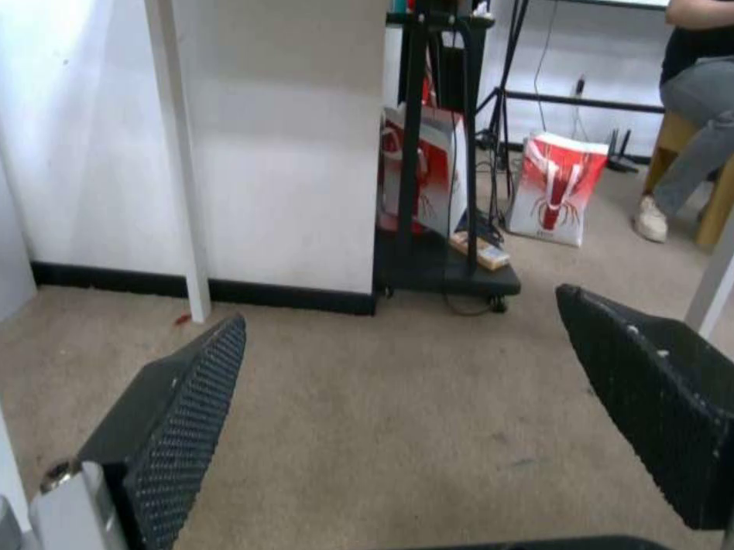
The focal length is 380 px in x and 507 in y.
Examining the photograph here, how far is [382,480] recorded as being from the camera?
0.630 meters

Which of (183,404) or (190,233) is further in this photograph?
(190,233)

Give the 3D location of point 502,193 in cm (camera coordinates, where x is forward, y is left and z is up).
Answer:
(184.9, -67.4, 30.2)

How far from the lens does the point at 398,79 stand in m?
1.297

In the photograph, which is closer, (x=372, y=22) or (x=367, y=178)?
(x=372, y=22)

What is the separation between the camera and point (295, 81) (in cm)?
81.9

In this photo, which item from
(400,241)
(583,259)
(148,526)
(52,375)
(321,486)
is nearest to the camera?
(148,526)

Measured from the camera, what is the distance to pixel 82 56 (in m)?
0.819

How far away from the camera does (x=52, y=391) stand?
0.736m

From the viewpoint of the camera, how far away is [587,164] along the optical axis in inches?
54.20

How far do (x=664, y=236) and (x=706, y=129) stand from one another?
13.80 inches

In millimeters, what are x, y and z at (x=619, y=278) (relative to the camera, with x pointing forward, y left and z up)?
(1296, -885, -11)

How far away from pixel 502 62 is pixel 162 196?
7.847 ft

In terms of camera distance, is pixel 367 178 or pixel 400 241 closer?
pixel 367 178

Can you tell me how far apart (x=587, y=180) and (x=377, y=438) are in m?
1.168

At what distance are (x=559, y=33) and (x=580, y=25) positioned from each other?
139mm

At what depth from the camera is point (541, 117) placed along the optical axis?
2.700 metres

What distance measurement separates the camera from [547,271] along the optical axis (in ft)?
4.231

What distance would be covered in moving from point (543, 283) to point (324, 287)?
2.404ft

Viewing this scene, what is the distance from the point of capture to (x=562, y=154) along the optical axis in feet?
4.585

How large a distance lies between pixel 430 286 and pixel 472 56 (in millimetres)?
450

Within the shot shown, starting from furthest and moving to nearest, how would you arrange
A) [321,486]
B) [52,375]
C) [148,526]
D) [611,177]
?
[611,177] → [52,375] → [321,486] → [148,526]

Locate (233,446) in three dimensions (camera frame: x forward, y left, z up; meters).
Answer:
(0.663, 0.235, -0.230)
